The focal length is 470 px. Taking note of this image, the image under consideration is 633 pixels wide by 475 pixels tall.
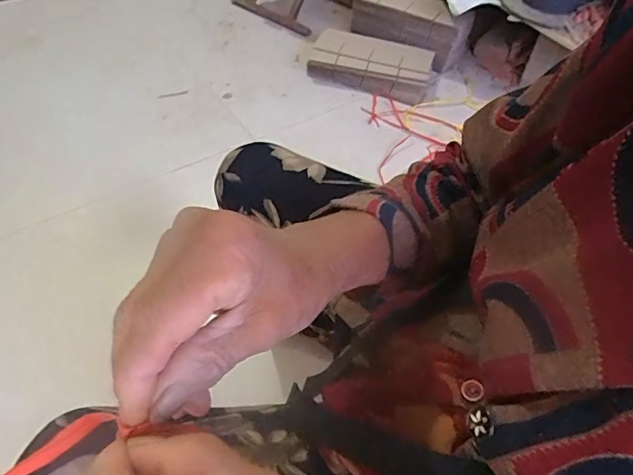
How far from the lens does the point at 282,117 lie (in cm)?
127.2

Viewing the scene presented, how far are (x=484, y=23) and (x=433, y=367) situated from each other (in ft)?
4.516

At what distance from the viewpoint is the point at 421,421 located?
0.998 ft

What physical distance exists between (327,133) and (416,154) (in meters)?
0.240

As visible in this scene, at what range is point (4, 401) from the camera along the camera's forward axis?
0.796 metres

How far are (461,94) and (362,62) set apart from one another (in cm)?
29.6

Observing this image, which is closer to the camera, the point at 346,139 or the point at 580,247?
the point at 580,247

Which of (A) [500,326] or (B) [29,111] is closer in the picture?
(A) [500,326]

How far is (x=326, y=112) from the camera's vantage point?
4.222ft

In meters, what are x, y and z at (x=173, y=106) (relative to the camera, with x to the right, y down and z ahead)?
(-0.386, -0.353, 1.266)

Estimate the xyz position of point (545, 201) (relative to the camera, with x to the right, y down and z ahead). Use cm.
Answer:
(11.1, -1.7, 22.7)

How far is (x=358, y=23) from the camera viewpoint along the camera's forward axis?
56.62 inches

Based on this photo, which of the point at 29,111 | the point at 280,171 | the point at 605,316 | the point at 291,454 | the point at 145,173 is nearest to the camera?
the point at 605,316

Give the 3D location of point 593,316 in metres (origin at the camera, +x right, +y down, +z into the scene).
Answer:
(0.111, 0.032, 0.188)

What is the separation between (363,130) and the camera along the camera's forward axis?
1.259 metres

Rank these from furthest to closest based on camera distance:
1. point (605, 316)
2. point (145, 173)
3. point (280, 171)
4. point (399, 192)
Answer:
point (145, 173) → point (280, 171) → point (399, 192) → point (605, 316)

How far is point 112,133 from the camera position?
1.173 m

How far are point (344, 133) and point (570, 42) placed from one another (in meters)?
0.591

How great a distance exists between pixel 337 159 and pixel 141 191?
48.1 cm

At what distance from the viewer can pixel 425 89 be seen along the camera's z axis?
1335 millimetres

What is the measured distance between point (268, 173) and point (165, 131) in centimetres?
80.2

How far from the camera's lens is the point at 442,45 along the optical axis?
1356 mm

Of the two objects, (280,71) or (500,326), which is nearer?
(500,326)
